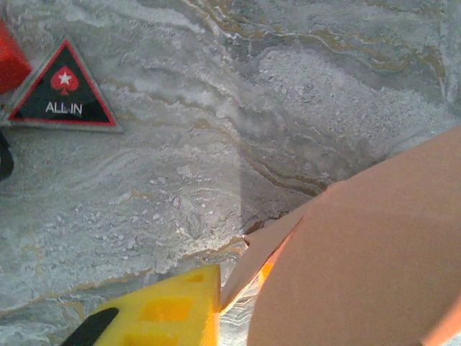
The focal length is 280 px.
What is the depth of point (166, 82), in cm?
18.9
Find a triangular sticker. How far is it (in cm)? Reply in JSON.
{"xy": [61, 96], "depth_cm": 16.7}
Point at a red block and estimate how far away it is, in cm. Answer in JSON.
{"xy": [15, 66], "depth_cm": 15.2}
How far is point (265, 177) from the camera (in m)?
0.201
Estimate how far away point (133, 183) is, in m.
0.182
